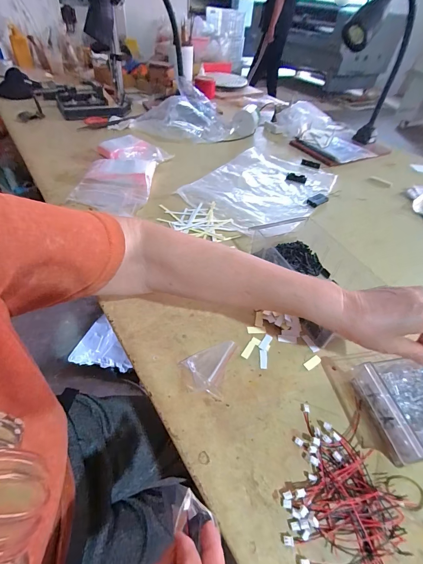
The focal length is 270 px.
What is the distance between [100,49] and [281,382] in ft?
5.898

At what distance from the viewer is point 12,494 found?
230mm

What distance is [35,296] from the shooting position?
25.2 cm

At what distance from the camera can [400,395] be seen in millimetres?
338

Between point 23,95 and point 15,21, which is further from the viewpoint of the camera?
point 15,21

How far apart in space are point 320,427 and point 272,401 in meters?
0.061

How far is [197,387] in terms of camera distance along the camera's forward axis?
34.1 centimetres

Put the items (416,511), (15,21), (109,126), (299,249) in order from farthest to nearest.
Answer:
(15,21) → (109,126) → (299,249) → (416,511)

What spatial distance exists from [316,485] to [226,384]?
136mm

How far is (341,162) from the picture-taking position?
874 mm

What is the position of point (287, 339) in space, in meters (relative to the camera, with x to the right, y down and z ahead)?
(0.113, 0.086, 0.401)

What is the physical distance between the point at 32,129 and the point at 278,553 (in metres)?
1.173

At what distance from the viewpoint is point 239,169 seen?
78.5cm

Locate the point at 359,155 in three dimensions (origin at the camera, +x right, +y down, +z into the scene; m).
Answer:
(0.495, -0.424, 0.899)

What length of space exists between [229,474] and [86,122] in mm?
1115

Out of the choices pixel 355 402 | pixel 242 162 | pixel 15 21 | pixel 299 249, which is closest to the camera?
pixel 355 402

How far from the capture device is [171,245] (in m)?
0.292

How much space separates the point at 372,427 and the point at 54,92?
1.295 m

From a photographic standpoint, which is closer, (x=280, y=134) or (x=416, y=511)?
(x=416, y=511)

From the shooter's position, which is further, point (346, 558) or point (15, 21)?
point (15, 21)

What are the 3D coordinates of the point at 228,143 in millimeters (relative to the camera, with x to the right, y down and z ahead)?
(61, -489, 952)

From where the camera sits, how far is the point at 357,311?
0.896ft

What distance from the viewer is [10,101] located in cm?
100.5
